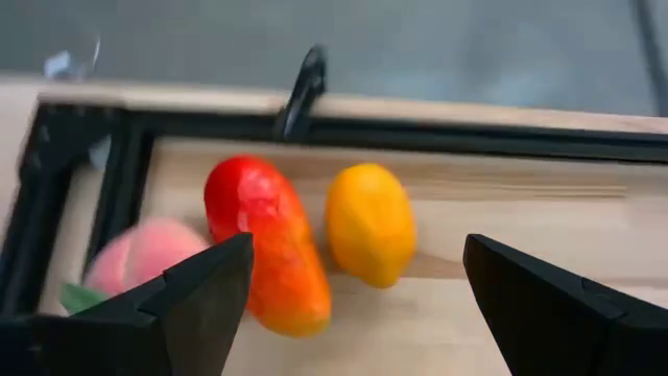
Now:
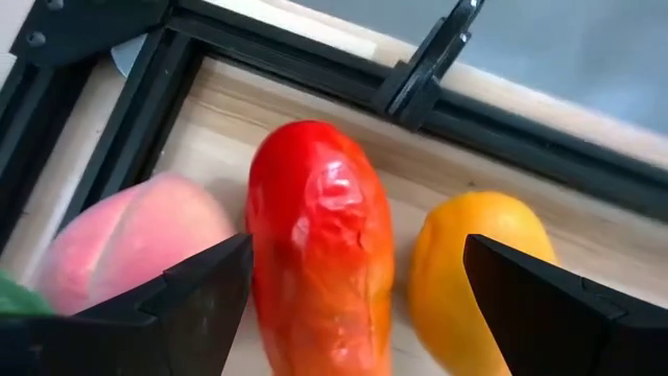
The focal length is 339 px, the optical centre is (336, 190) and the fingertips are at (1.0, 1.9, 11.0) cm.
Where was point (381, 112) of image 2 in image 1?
[279, 139]
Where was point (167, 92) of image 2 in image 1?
[135, 168]
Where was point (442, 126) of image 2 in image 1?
[319, 138]
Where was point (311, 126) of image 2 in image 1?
[236, 160]
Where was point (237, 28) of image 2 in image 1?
[172, 114]
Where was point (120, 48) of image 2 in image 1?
[96, 146]
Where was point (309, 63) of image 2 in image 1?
[225, 123]
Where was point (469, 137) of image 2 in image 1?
[338, 139]
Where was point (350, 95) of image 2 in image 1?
[256, 135]
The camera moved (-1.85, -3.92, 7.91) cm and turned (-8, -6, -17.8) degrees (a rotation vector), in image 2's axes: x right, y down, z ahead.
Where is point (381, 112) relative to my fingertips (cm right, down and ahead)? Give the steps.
Same point in image 1: (279, 139)
Lens distortion: small
Corrected for the turn = (279, 139) rotated by (8, 6, 17.8) degrees = (339, 81)
Disparity in x = 339 - 381 = -42 px
Pixels from centre = 339 - 336 = 3 px
Depth = (focal length * move right - pixels from centre * move ahead) / disparity = (339 * (-1.85) - 3 * 7.91) / (-42) = (-627.15 - 23.73) / (-42) = -650.88 / (-42) = 15.5 cm
Right of the camera = (x - centre x) * depth / focal length = (381 - 336) * 15.5 / 339 = 2.1 cm
Down from the camera = (y - centre y) * depth / focal length = (112 - 190) * 15.5 / 339 = -3.6 cm
From the fingertips = (right, down, depth) - fingertips = (2.1, -3.6, 15.5) - (1.0, 1.9, 11.0) = (1.1, -5.5, 4.5) cm
Between the fingers? no
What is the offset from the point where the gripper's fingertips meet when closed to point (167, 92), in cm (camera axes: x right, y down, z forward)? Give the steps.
Same point in image 1: (135, 168)
Lens distortion: small
Corrected for the turn = (135, 168) rotated by (8, 6, 17.8) degrees = (197, 69)
Disparity in x = 197 - 167 = 30 px
Pixels from centre = 197 - 336 = -139 px
Depth = (focal length * move right - pixels from centre * move ahead) / disparity = (339 * (-1.85) - (-139) * 7.91) / 30 = (-627.15 - (-1099.49)) / 30 = 472.34 / 30 = 15.7 cm
Right of the camera = (x - centre x) * depth / focal length = (167 - 336) * 15.7 / 339 = -7.8 cm
Down from the camera = (y - centre y) * depth / focal length = (92 - 190) * 15.7 / 339 = -4.5 cm
From the fingertips = (right, down, depth) - fingertips = (-7.8, -4.5, 15.7) - (1.0, 1.9, 11.0) = (-8.8, -6.4, 4.7) cm
Between the fingers? no
